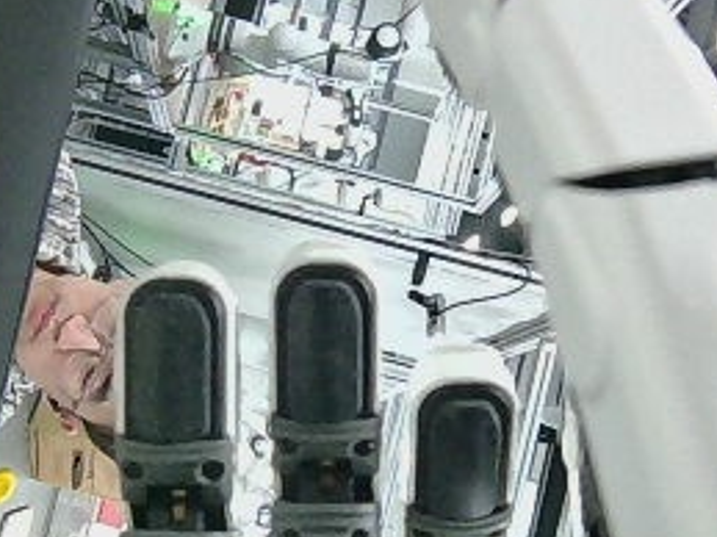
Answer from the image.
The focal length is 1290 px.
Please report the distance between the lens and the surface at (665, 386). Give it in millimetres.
89
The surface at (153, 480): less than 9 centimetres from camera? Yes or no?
No.
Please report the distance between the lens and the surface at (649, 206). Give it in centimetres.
9.7
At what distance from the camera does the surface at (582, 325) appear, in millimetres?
100
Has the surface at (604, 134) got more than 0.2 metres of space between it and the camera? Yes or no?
No.
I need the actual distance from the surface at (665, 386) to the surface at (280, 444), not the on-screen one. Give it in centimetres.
12.7
